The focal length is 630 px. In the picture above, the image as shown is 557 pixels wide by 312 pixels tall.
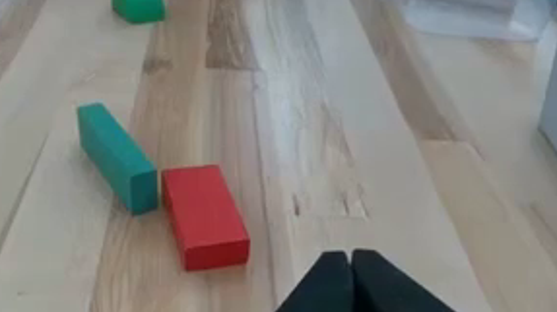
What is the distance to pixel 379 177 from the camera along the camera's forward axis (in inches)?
14.13

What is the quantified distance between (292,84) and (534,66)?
214 mm

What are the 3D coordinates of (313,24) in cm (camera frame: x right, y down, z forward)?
(3.0, -11.3, 53.9)

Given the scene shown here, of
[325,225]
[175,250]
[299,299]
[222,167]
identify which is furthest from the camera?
[222,167]

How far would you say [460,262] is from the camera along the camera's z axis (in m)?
0.305

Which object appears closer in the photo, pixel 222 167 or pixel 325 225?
pixel 325 225

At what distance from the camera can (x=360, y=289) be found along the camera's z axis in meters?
0.087

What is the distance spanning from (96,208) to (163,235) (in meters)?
0.040

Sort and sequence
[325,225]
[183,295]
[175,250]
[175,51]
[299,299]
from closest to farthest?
[299,299]
[183,295]
[175,250]
[325,225]
[175,51]

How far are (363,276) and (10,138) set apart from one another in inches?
12.28

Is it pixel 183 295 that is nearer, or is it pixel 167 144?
pixel 183 295

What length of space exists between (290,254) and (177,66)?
20.3 centimetres

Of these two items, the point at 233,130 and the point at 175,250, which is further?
the point at 233,130

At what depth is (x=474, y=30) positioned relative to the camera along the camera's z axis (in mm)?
548

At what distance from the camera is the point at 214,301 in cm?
26.9

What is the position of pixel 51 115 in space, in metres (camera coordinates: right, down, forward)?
(-0.137, -0.024, 0.378)

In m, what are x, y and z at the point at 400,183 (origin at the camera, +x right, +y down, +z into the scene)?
(0.070, 0.016, 0.357)

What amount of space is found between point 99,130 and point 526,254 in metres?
0.230

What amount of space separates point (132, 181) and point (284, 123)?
4.98 inches

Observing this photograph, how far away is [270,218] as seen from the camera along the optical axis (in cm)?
32.0

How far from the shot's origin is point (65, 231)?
297 millimetres

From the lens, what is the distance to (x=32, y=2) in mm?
517

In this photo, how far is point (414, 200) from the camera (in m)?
0.344
